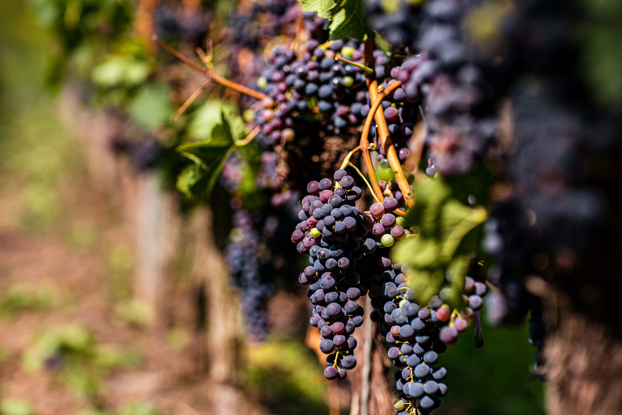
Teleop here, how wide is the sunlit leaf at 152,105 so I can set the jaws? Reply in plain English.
A gripper closing on the sunlit leaf at 152,105 needs an opening of about 76 mm.
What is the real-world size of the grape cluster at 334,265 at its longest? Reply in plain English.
Lengthwise, the grape cluster at 334,265 comes in at around 157 mm.
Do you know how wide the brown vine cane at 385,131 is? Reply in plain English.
In reality, the brown vine cane at 385,131 is 7 mm wide.
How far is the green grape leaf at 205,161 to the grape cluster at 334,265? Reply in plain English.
The grape cluster at 334,265 lies at a distance from the green grape leaf at 205,161 of about 230 mm.
